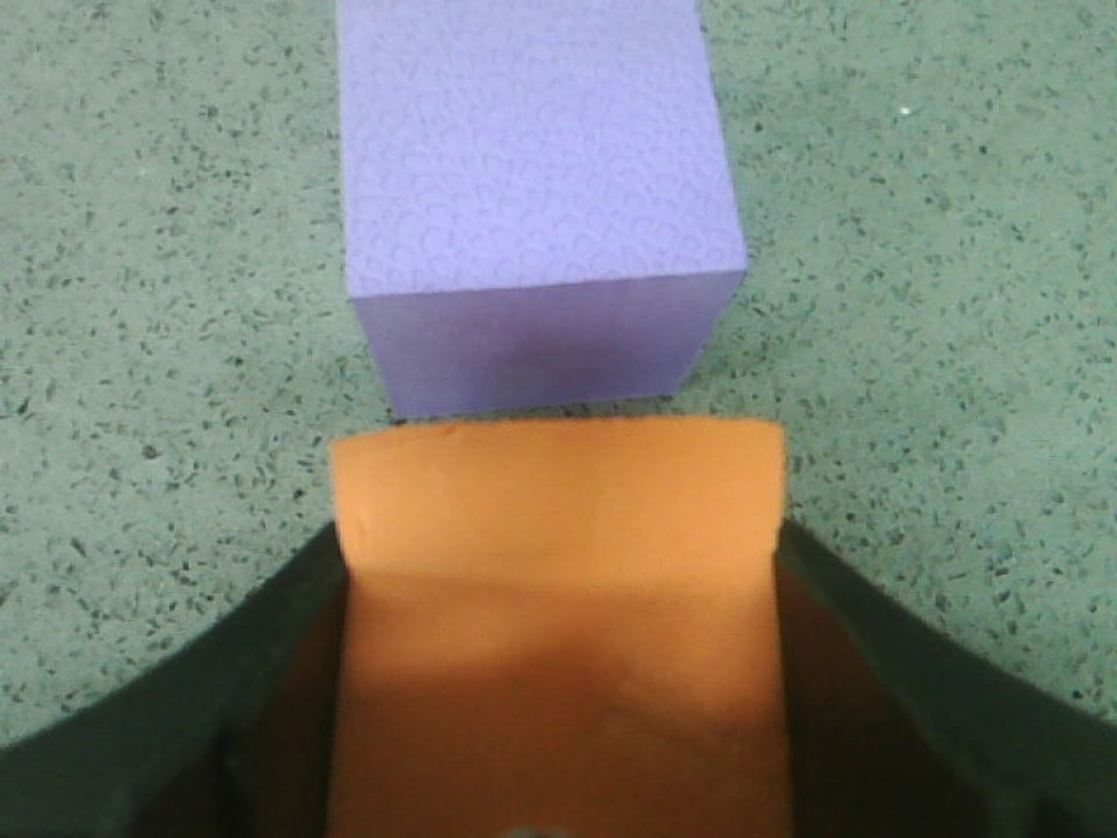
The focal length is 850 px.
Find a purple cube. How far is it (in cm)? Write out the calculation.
Position in the image: (545, 245)
Edge pixels: (346, 209), (731, 195)
Apparent span = √((731 - 346)² + (209 - 195)²) = 385 px
Actual span ≈ 5.9 cm
Distance = focal length · actual span / apparent span = 850 · 5.9 / 385 = 13.0 cm
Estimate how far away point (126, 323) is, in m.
0.18
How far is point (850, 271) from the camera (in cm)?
19.7
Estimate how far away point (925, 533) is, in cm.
17.7
